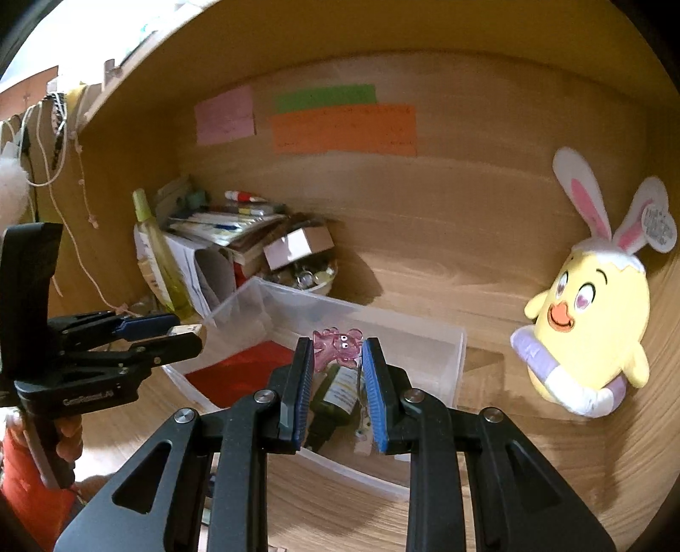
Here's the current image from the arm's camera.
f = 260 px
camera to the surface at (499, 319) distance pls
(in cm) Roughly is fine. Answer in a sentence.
The surface at (499, 319) has a depth from the camera of 33 centimeters.
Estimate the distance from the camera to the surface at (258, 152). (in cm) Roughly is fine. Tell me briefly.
The depth at the surface at (258, 152) is 36 centimeters.
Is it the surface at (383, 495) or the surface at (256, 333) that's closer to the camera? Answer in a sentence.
Of the two, the surface at (383, 495) and the surface at (256, 333), the one nearest the camera is the surface at (383, 495).
